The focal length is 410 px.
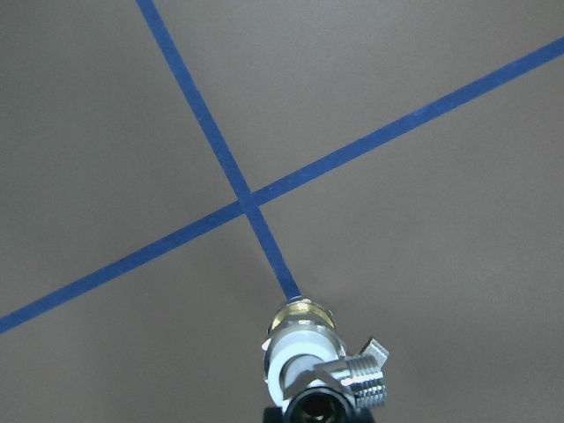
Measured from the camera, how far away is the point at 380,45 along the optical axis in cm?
26.5

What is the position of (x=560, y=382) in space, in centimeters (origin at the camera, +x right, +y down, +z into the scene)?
(18.0, 11.2, 26.1)

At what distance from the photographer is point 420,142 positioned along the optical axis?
0.264m

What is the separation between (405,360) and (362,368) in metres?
0.125

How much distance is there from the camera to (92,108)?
10.93 inches

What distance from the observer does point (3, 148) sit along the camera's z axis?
0.282 meters

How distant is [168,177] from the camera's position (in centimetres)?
27.5

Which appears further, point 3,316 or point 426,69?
point 3,316

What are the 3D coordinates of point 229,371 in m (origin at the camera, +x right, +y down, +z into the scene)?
(-0.035, 0.109, 0.274)

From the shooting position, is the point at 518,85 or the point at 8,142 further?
the point at 8,142

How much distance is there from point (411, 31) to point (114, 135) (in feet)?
0.686

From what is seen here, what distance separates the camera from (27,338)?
11.13 inches

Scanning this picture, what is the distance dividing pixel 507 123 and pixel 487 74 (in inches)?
1.34

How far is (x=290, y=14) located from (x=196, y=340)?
227 mm

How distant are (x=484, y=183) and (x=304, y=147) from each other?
0.118 m

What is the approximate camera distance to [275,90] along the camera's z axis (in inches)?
10.62

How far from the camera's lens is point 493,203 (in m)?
0.262

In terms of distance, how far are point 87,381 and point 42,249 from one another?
96 millimetres

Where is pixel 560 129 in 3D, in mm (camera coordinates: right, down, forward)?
(178, -52, 258)

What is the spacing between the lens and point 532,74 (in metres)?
0.259
